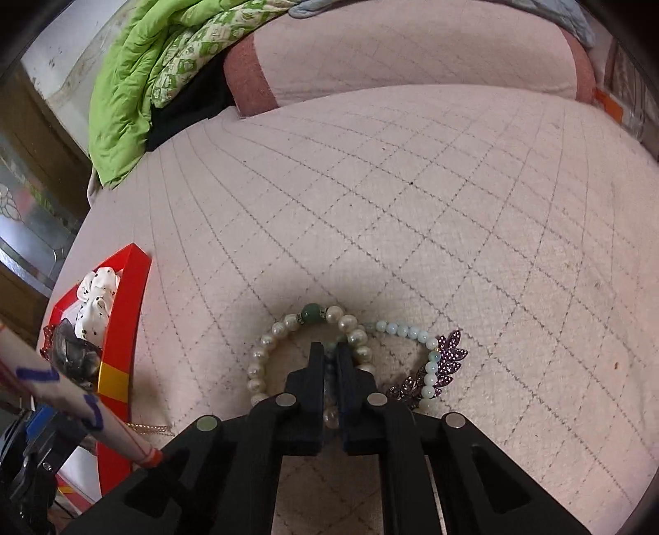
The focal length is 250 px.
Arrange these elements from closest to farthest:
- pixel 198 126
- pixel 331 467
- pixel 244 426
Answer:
pixel 244 426 → pixel 331 467 → pixel 198 126

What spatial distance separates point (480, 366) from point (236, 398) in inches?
5.31

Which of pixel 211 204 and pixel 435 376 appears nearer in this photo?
pixel 435 376

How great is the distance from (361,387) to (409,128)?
245 mm

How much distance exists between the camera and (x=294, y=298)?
0.505 feet

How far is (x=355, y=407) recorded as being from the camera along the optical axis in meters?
0.077

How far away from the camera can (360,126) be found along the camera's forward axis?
23.6 cm

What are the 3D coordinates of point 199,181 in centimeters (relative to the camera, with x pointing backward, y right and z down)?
(-27.8, -16.1, -13.2)

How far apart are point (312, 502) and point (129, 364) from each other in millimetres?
175

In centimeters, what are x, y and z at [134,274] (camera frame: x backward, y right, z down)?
(-19.0, -18.1, -0.9)

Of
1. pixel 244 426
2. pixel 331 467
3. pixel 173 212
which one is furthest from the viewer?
pixel 173 212

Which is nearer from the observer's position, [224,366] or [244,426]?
[244,426]

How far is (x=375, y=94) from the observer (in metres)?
0.285

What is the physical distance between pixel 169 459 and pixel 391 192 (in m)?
0.196

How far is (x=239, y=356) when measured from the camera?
0.144 meters

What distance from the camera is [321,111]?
289mm

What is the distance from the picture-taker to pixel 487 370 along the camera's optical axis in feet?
0.336

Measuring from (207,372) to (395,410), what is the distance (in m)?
0.124

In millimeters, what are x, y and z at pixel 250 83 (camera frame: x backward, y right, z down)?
(-343, -138, -370)

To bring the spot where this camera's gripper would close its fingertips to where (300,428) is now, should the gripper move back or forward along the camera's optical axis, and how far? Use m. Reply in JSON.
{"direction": "back", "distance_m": 0.059}

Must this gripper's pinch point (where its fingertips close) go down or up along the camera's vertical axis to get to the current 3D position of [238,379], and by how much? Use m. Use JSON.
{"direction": "down", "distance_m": 0.020}

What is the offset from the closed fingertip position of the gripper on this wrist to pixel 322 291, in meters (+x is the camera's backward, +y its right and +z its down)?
(-0.021, -0.003, -0.032)

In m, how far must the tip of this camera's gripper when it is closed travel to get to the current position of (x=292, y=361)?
0.021

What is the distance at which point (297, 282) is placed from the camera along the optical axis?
159mm

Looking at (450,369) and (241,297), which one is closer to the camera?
(450,369)

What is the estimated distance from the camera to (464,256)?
135 mm

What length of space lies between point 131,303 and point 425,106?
380 millimetres
